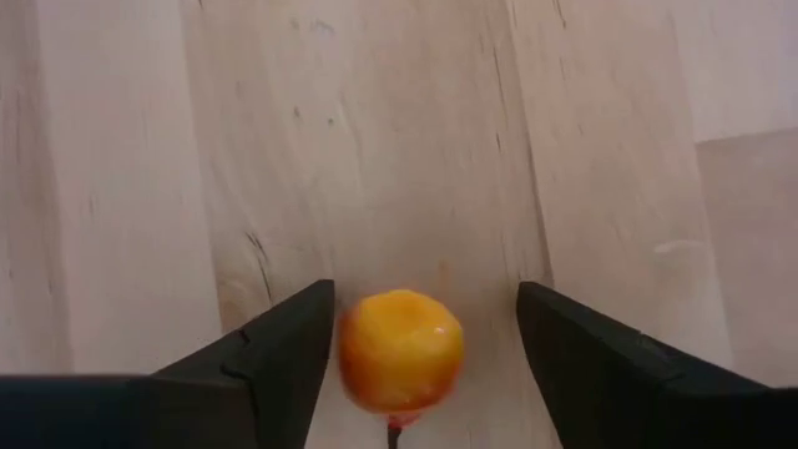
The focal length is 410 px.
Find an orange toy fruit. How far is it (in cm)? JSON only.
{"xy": [399, 349], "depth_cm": 8.8}
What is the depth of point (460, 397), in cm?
10.8
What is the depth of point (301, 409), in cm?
8.1
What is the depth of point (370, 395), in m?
0.089
